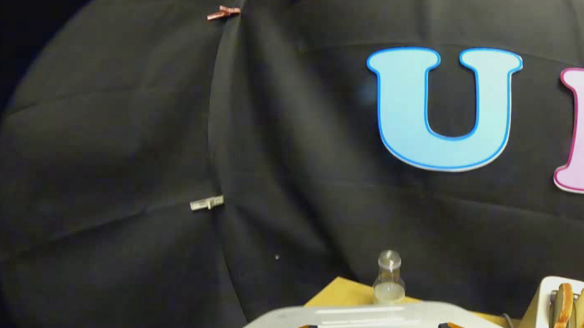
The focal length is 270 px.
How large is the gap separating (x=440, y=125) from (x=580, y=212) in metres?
0.362

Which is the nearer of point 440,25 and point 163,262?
point 440,25

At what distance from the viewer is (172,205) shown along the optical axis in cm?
72.8

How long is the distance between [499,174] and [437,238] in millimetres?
215

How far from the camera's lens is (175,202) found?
0.737 m

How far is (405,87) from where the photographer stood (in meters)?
0.514

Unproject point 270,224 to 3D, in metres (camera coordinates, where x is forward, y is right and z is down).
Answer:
(0.793, -0.072, 0.203)

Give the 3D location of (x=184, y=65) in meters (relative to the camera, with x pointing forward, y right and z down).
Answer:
(0.737, -0.358, -0.357)

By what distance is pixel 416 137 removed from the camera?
1.668ft

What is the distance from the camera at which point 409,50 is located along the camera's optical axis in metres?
0.498

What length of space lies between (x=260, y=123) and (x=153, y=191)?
37.7 centimetres

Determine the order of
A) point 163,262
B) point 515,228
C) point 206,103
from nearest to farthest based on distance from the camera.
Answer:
point 515,228 < point 163,262 < point 206,103

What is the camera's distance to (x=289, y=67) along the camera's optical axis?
2.262 ft

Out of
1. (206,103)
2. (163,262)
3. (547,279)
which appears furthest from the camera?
(206,103)

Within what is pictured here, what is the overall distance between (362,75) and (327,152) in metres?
0.227

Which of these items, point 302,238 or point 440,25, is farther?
point 302,238

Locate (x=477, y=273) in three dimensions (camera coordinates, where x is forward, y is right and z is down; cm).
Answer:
(43.1, 40.3, 27.0)

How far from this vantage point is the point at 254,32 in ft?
2.487

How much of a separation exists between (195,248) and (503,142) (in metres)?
0.878

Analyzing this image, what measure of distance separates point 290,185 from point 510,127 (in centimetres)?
56.2

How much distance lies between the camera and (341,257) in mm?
660

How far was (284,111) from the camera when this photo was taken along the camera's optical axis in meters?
0.708
